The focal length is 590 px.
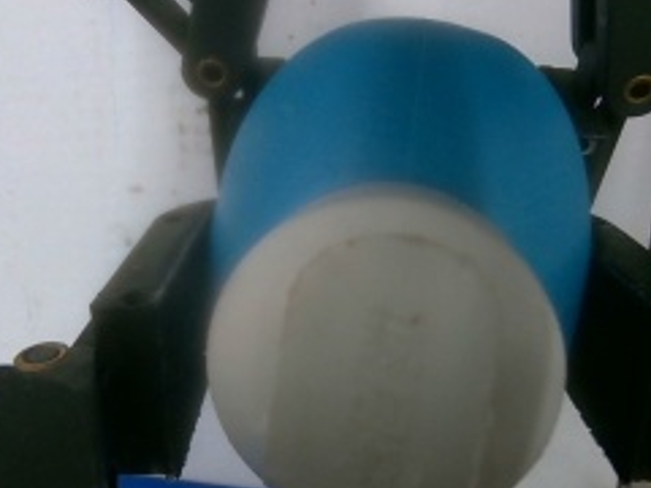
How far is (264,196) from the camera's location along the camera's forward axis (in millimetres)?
76

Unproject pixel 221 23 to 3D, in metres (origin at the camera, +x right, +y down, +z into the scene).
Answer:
(-0.016, -0.034, 0.090)

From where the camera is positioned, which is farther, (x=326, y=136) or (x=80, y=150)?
(x=80, y=150)

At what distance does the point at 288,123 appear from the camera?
79mm

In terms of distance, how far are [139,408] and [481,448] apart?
4.1 cm

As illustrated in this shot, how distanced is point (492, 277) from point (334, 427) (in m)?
0.023

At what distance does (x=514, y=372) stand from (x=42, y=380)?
0.052m

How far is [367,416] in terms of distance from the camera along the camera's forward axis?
6.3 centimetres

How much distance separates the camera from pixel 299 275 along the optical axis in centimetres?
6.1

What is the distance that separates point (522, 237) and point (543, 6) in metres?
0.272

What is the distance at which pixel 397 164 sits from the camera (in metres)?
0.071

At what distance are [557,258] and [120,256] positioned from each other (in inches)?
12.31

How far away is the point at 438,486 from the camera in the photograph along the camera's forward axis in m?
0.065

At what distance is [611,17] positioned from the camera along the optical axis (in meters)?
0.072

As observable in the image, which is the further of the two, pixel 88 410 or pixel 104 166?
pixel 104 166

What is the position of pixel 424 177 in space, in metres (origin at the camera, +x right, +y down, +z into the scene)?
(0.012, -0.008, 0.071)

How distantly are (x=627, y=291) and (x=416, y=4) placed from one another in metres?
0.267

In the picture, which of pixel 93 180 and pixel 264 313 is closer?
pixel 264 313

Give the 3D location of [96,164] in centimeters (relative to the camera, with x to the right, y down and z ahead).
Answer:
(-13.4, -4.7, 34.1)

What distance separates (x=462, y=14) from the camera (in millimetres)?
305

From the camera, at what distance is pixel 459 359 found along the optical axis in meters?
0.061
